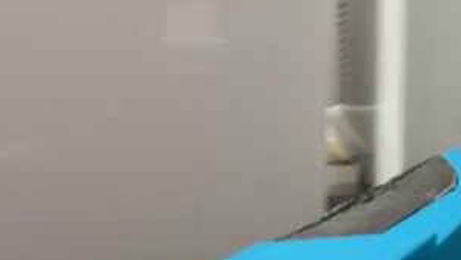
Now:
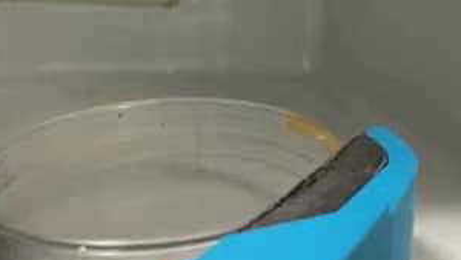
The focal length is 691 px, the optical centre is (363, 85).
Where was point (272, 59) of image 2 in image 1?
out of view
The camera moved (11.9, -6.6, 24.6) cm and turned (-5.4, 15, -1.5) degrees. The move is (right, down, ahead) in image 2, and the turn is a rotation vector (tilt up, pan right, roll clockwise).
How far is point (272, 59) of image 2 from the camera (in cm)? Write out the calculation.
Same point in image 1: out of view, so can't triangulate
Estimated depth ~ 41.4 cm
